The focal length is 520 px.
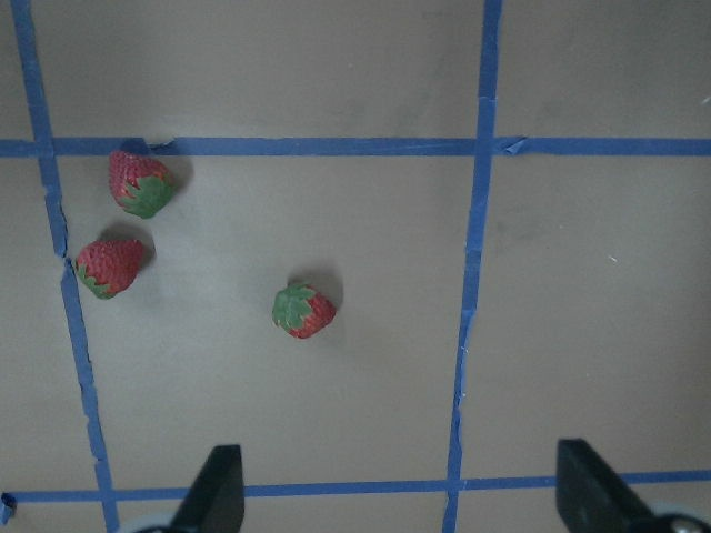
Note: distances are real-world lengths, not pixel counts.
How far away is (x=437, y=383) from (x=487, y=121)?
168 millimetres

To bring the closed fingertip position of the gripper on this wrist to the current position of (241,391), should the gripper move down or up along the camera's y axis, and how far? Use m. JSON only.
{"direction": "down", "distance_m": 0.022}

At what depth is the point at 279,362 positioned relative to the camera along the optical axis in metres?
0.33

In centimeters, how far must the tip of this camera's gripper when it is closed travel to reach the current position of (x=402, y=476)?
22.4

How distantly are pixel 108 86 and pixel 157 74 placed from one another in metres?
0.03

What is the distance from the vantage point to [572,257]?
0.32m

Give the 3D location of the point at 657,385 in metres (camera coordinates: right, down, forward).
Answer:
(0.205, 0.080, 0.352)

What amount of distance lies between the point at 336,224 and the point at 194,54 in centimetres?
11.7

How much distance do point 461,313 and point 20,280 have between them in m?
0.27

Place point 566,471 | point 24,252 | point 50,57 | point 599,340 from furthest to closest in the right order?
1. point 599,340
2. point 24,252
3. point 50,57
4. point 566,471

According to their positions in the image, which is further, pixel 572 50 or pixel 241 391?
pixel 241 391

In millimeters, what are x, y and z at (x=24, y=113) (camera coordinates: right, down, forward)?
(-176, -82, 271)

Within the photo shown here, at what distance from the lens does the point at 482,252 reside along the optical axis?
312 millimetres

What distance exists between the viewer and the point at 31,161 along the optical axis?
11.01 inches

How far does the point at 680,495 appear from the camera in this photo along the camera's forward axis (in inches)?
15.19

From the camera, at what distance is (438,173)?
29.5 centimetres

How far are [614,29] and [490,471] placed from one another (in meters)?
0.29

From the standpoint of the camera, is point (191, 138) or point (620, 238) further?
point (620, 238)

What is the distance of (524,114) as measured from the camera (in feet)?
0.94

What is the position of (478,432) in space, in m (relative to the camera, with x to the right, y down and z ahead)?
(0.084, 0.113, 0.356)

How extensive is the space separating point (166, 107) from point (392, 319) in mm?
178

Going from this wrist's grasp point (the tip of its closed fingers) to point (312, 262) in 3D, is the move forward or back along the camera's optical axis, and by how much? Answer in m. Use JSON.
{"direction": "forward", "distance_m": 0.148}

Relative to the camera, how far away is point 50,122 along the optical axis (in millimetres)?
274

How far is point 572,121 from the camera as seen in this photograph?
29.0 cm

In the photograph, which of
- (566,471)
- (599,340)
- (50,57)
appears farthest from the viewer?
(599,340)

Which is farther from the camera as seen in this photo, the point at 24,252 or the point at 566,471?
the point at 24,252

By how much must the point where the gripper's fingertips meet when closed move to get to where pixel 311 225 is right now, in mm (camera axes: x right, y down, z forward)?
(-39, -83, 140)
